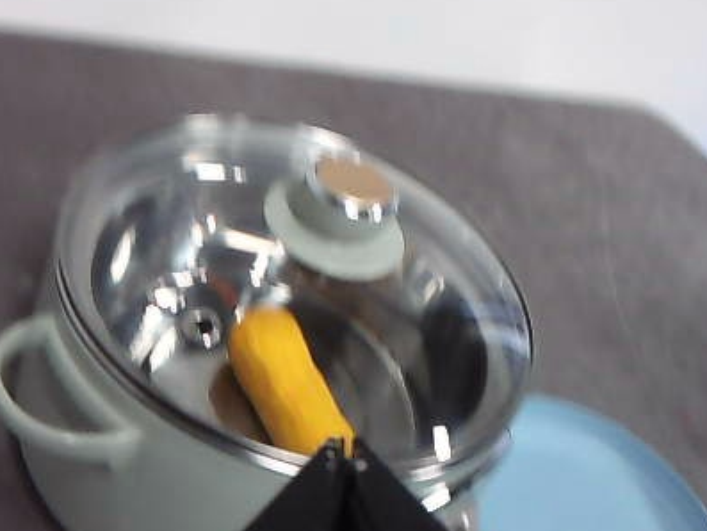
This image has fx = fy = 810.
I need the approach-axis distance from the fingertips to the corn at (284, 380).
Something like 25.7 cm.
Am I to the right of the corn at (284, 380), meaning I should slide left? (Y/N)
Y.
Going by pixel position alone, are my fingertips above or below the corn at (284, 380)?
In the image, the fingertips are below the corn at (284, 380).
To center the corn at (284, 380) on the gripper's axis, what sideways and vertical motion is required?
It's 3.1 cm to the left and 11.0 cm down in the gripper's frame.
